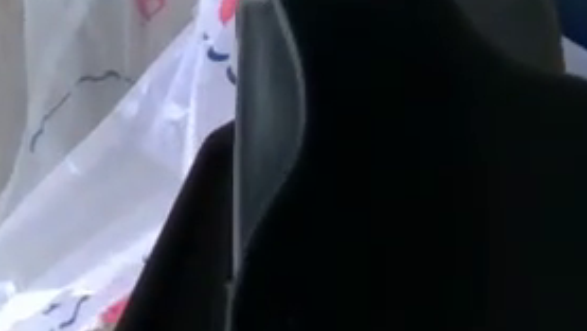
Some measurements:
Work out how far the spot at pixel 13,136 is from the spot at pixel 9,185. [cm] 2.0 cm or so.
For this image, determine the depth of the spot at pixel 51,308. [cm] 22.7 cm or so.
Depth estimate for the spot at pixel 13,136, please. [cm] 28.5 cm.
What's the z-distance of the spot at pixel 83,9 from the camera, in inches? 10.6 in or so.
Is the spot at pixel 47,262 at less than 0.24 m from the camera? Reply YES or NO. YES
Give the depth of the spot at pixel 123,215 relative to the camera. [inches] I'd say 7.2 in.
